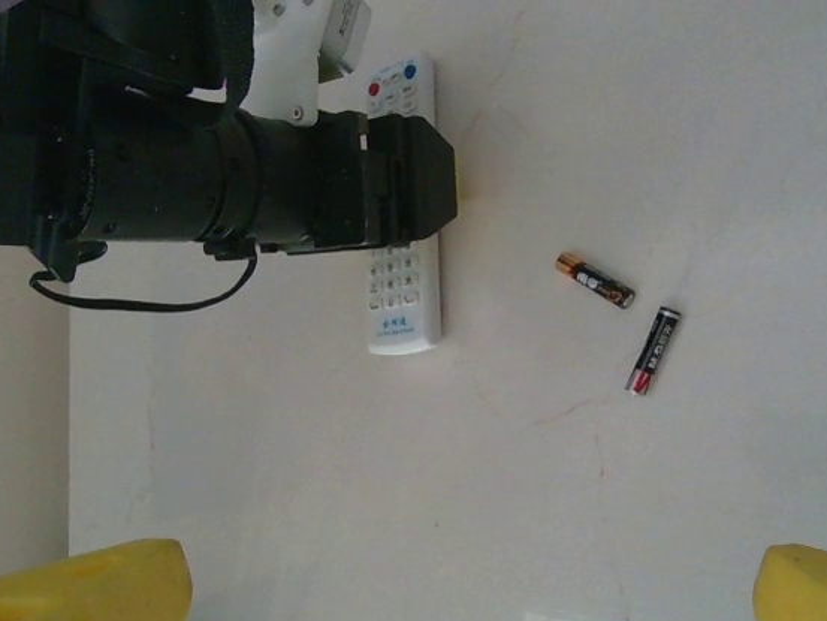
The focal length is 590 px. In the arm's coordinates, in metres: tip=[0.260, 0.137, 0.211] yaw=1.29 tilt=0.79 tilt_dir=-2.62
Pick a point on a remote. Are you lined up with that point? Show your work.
Remote: pixel (401, 292)
Where the gripper would land if it went straight down: (737, 457)
Gap right in the image ≈ -0.180 m
Gap up in the image ≈ 0.086 m
Image right, in the arm's axes = (cos(yaw), sin(yaw)) = (cos(1.29), sin(1.29)) = (0.277, 0.961)
Image up, in the arm's axes = (-sin(yaw), cos(yaw)) = (-0.961, 0.277)
Move = gap right × image right + gap up × image up = -0.180 × (0.277, 0.961) + 0.086 × (-0.961, 0.277) = (-0.133, -0.149) m
Target = tip + move = (0.260, 0.137) + (-0.133, -0.149) = (0.127, -0.012) m
Distance to move = √((-0.133)² + (-0.149)²) = 0.200 m
Lined up (within 0.02 m)? 0.200 ≥ 0.02, so no
